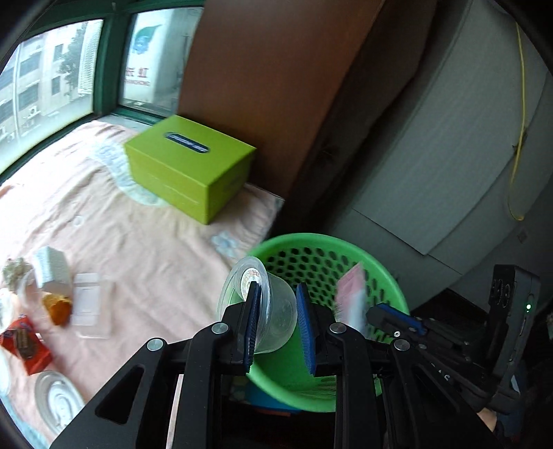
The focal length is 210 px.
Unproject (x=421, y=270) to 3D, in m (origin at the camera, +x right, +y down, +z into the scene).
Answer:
(0.613, 0.186, 0.735)

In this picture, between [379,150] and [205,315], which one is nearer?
[205,315]

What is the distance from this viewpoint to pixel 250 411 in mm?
325

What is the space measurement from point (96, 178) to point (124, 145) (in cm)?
11.8

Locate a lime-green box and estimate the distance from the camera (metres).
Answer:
(186, 166), 0.288 metres

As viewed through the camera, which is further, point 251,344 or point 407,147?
point 407,147

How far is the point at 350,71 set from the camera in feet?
0.875

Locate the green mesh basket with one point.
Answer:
(311, 239)

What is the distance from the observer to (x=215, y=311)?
9.66 inches

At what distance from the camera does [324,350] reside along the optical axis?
0.067 metres

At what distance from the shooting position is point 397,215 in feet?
2.041

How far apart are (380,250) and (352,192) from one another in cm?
25.6

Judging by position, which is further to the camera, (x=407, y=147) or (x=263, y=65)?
(x=407, y=147)

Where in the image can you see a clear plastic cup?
(282, 315)

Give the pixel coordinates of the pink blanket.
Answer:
(155,249)

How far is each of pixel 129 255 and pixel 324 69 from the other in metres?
0.410

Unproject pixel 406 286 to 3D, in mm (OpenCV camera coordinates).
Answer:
(603, 281, 823)

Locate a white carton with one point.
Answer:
[51,270]

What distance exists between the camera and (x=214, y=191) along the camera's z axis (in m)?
0.302

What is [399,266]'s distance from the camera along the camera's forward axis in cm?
75.7

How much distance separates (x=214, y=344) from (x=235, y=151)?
321 mm

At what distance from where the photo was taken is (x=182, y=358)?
0.062m

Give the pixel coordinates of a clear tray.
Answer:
(89, 304)
